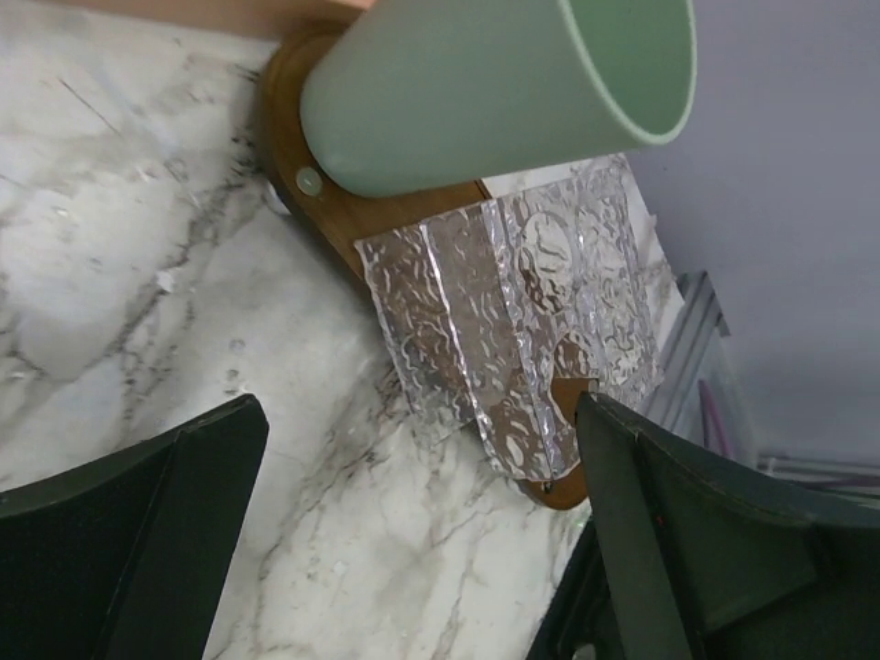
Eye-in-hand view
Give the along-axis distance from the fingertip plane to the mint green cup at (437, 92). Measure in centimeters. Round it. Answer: 7 cm.
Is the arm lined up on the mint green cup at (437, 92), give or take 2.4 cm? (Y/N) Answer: N.
